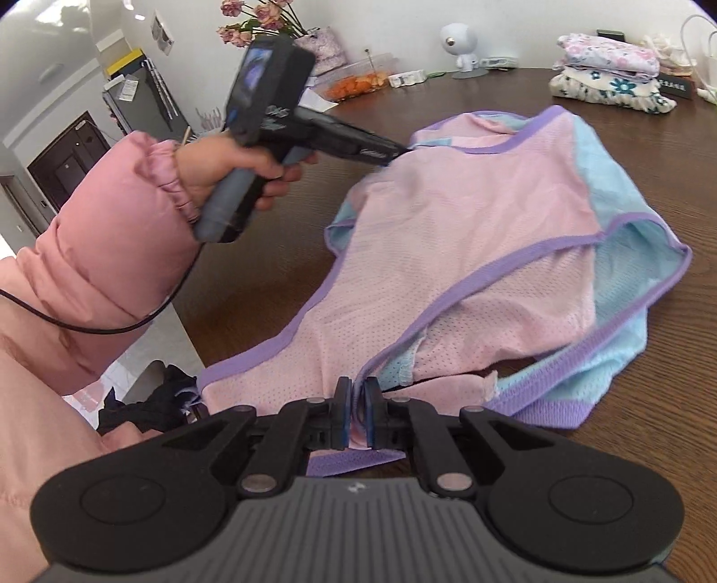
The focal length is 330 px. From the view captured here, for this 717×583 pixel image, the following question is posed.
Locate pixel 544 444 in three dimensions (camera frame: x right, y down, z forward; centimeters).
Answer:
(4.4, 3.3, 6.5)

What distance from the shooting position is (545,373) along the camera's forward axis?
0.12 meters

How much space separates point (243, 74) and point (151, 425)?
671mm

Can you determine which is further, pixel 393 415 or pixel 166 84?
pixel 166 84

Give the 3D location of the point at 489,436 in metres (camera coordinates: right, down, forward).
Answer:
(0.031, 0.031, 0.070)

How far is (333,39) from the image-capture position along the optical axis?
79.8 cm

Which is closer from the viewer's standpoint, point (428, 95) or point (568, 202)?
point (568, 202)

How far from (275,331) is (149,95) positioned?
339.1cm

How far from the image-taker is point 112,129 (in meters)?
2.67

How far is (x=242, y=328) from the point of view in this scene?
260 millimetres

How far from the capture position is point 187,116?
2.41 meters

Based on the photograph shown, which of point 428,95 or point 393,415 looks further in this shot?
point 428,95

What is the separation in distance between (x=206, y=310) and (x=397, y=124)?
1.273 feet

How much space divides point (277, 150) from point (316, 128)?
0.126 feet

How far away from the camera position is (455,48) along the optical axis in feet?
1.74

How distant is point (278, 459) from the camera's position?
0.205 feet

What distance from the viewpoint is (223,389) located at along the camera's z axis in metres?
0.19

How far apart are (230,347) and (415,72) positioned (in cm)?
74.7

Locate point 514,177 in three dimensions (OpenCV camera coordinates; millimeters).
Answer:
(122, -100, 229)

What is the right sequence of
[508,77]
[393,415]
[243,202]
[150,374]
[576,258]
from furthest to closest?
1. [150,374]
2. [508,77]
3. [243,202]
4. [576,258]
5. [393,415]

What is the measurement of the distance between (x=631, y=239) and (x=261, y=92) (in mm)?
262

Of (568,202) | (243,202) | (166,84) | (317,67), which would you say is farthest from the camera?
(166,84)

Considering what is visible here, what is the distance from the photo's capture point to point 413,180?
10.03 inches
